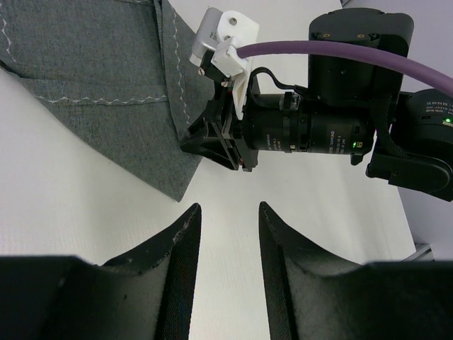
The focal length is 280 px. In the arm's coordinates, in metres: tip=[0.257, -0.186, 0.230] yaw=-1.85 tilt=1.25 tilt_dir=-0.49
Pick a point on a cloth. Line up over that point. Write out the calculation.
Cloth: at (106, 64)
Spot straight below the gripper: (128, 236)
Offset right in the picture ≈ -0.053 m
Offset up in the picture ≈ 0.215 m
Picture right, in the arm's axes = (cos(yaw), sin(yaw)) = (cos(-1.85), sin(-1.85)) = (-0.276, -0.961)
Picture up, in the arm's axes = (-sin(yaw), cos(yaw)) = (0.961, -0.276)
Move = offset right * picture right + offset up * picture up = -0.053 * (-0.276, -0.961) + 0.215 * (0.961, -0.276) = (0.221, -0.008) m
Target = tip + move = (0.257, -0.186) + (0.221, -0.008) = (0.478, -0.194) m
Length of the move = sqrt(0.221^2 + (-0.008)^2) = 0.221 m
Already lined up (within 0.02 m)? 0.221 >= 0.02, so no
